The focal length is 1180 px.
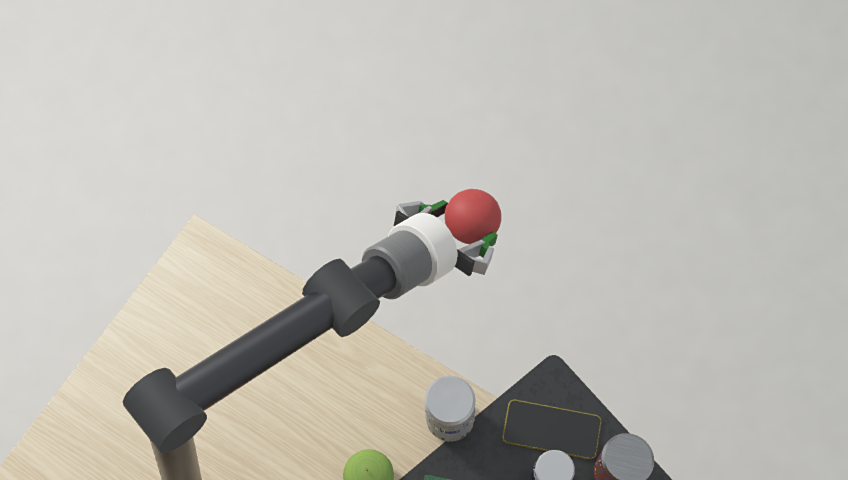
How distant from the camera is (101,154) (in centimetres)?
281.7

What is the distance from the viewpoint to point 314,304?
132.6 centimetres

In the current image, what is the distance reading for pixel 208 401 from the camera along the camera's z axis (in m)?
1.267

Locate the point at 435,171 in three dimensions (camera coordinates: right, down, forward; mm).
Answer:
(27, -161, 2778)

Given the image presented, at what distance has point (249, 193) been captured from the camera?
2.768m

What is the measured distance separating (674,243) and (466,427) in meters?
1.121

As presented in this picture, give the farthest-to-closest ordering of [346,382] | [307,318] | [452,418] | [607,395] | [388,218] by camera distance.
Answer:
[388,218], [607,395], [346,382], [452,418], [307,318]

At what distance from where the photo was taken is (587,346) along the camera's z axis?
8.550 feet

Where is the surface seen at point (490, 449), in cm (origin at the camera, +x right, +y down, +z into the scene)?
(10.0, 31.6, 177.7)

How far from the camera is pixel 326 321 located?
1.329 metres

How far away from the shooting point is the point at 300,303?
4.359ft

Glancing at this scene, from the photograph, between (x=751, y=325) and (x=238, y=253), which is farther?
(x=751, y=325)

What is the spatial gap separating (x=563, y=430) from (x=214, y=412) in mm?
533

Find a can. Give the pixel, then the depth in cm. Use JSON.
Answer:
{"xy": [450, 408], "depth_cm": 169.0}

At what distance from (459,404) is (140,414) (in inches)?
22.51

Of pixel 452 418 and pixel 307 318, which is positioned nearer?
pixel 307 318

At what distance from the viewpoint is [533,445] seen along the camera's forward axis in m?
1.769

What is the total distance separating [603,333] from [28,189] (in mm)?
1383
